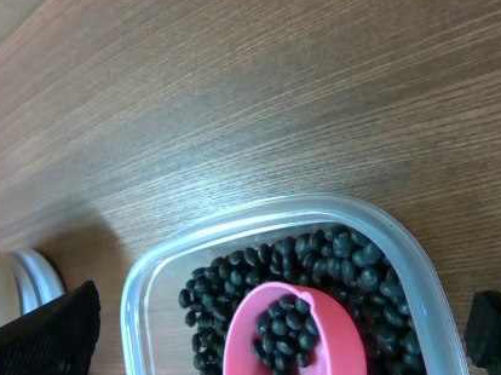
The gripper tips — how far from the scoop? Measure in centimeters.
Answer: 7.9 centimeters
